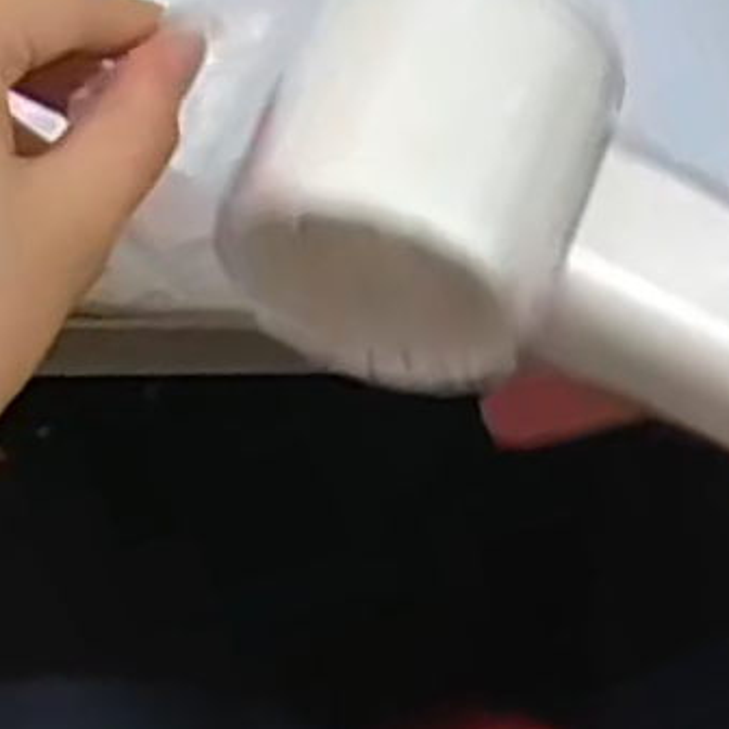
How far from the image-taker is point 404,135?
8.62 inches

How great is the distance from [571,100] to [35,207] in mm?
89

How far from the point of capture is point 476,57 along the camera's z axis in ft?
0.74

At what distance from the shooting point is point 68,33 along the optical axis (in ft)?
0.82

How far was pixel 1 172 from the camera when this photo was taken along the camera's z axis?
0.22 metres

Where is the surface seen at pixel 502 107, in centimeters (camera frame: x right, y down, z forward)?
(2.2, -4.1, 22.7)

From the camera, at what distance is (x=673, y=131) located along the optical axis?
352mm

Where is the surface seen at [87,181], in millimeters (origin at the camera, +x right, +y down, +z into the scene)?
(-46, -31, 236)

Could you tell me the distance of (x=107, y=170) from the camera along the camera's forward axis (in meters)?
0.24

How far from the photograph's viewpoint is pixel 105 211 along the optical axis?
0.781 ft

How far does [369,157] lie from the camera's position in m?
0.22

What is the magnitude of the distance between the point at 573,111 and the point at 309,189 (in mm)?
49

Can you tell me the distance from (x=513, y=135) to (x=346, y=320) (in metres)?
0.04

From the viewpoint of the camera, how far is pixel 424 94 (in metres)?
0.22

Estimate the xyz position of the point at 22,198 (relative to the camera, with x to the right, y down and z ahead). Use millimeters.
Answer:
(-54, -26, 223)
